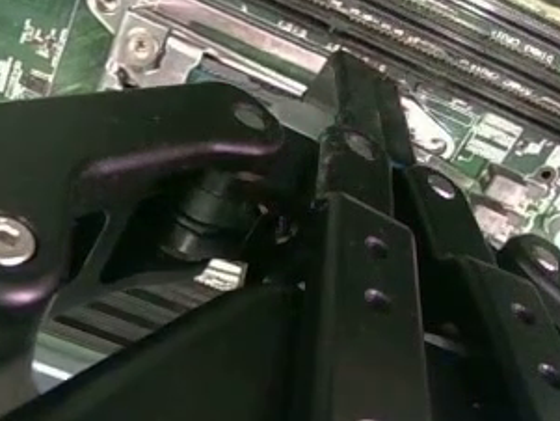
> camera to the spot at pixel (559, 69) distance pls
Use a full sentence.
In this image, the depth of the spot at pixel (559, 69) is roughly 18.6 cm.
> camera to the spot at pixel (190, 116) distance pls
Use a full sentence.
Measured from the camera, the spot at pixel (190, 116) is 10.3 cm away.
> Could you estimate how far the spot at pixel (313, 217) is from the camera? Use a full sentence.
Measured from the camera, the spot at pixel (313, 217) is 9.9 cm away.
